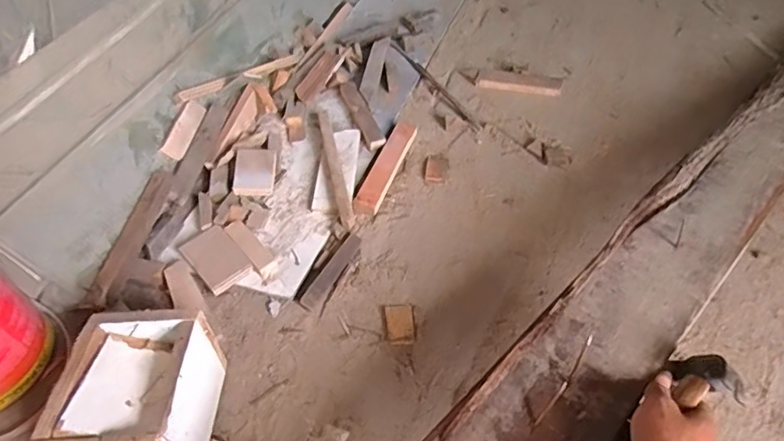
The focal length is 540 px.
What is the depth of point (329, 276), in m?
0.711
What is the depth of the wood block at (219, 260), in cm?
73.2
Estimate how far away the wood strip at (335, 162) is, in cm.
83.2
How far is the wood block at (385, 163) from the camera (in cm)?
83.9
